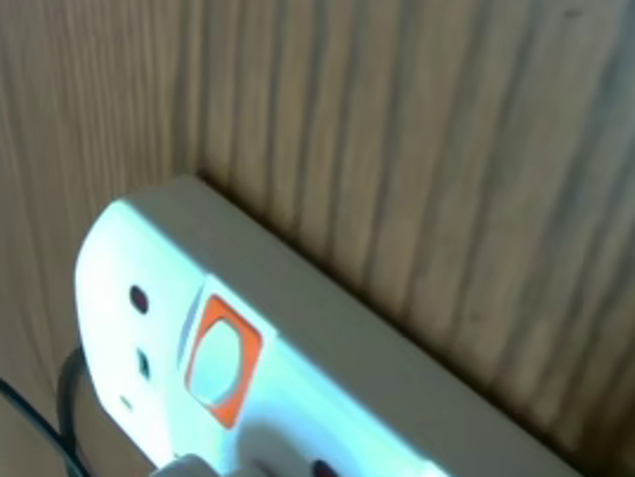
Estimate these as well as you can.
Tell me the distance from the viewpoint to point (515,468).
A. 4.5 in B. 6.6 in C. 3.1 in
A
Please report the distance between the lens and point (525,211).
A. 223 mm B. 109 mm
B
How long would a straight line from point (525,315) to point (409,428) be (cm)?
2.6 cm
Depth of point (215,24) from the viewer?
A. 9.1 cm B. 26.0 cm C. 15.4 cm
C
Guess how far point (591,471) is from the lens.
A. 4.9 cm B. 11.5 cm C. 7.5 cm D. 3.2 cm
B
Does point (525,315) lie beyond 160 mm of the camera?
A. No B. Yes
A
